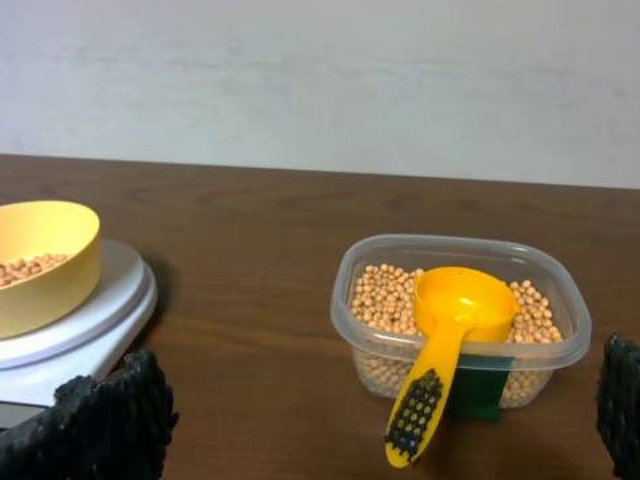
* **axial distance tip to the bowl at [18, 267]:** 21.0 cm
* **distance from fingertips to the scale at [84, 327]:** 27.9 cm
* **the tub at [384, 302] offset from the fingertips along pointing direction:** 18.4 cm
